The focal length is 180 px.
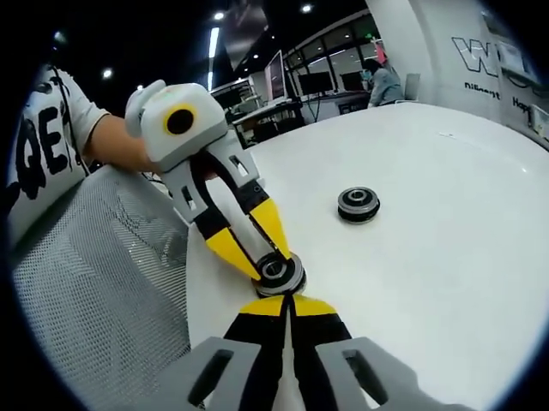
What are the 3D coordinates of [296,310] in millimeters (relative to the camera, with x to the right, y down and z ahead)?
(7, 55, 88)

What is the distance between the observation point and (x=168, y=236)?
9.09 inches

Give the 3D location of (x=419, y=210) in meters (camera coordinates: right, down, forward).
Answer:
(0.142, 0.000, 0.151)

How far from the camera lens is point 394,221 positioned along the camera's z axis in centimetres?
15.4

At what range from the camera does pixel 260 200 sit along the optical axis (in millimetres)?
139

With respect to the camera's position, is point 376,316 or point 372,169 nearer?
point 376,316

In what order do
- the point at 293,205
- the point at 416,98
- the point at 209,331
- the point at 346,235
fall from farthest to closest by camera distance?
the point at 416,98, the point at 293,205, the point at 346,235, the point at 209,331

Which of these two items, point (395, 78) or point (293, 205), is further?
point (395, 78)

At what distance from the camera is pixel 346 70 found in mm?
2790

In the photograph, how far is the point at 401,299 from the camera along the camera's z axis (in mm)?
95

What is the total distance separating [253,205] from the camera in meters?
0.137

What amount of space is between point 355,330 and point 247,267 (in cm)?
8.9

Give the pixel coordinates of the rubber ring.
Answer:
(299,275)

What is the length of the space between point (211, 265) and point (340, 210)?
0.151m

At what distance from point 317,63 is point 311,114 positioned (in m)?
2.593

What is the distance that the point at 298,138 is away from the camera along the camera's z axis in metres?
0.499

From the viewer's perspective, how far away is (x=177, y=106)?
0.090m

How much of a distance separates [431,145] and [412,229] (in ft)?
0.843
